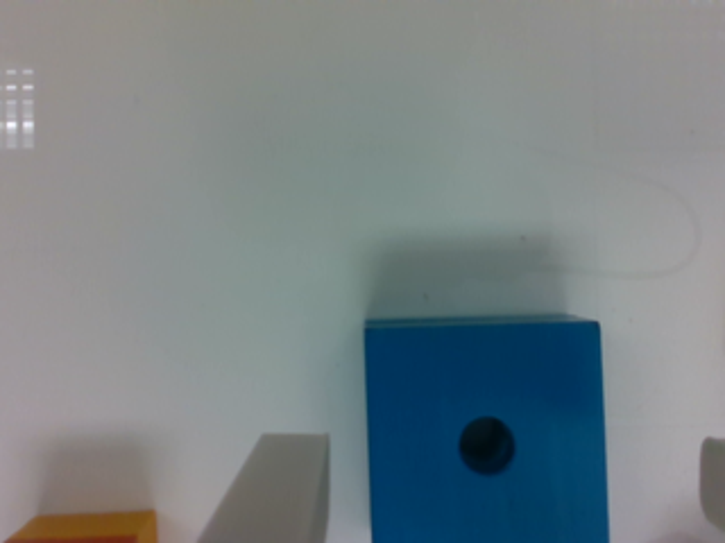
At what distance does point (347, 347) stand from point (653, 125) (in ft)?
0.410

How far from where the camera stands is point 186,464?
23.1 cm

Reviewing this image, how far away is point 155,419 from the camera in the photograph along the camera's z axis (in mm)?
230

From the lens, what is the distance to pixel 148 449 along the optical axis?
230 mm

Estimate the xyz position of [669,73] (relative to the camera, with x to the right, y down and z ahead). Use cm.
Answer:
(10.1, -6.5, 23.1)

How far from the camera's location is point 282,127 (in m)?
0.230

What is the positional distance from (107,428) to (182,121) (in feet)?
0.342

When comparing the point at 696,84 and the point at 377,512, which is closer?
the point at 377,512

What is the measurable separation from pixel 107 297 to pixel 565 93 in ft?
0.541

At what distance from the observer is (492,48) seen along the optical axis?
0.755ft

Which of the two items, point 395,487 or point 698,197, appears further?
point 698,197

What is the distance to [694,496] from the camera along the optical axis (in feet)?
0.765

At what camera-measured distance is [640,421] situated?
0.233 m

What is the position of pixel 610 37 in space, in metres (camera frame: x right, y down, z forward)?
(0.081, -0.077, 0.231)

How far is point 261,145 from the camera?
0.753 feet

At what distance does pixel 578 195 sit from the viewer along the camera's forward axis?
0.759ft

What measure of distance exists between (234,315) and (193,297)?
0.015 m

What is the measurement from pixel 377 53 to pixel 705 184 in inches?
4.60

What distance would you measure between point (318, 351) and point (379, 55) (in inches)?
3.94

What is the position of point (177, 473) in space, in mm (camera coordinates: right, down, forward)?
(-61, 67, 231)
